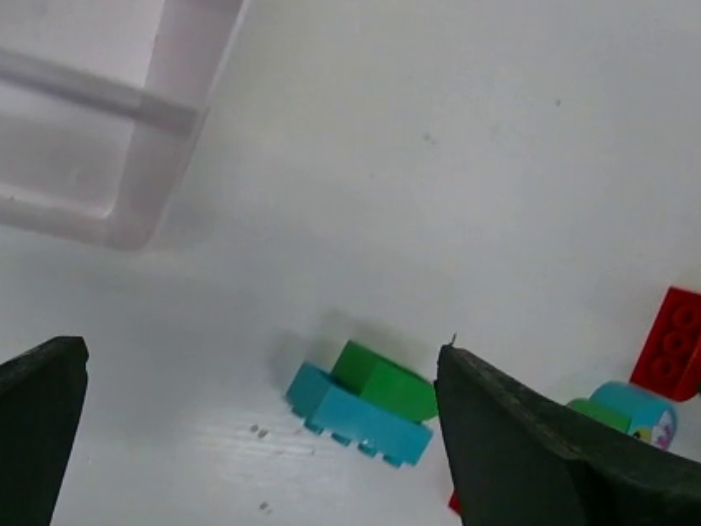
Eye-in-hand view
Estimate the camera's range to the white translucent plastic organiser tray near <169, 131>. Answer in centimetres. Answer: 20 centimetres
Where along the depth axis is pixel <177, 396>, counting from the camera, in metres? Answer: 0.29 metres
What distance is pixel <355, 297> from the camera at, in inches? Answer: 12 inches
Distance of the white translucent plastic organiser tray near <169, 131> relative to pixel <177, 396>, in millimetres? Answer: 138 millimetres
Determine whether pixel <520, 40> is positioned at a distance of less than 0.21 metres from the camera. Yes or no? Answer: No
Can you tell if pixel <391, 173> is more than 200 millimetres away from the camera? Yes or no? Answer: Yes
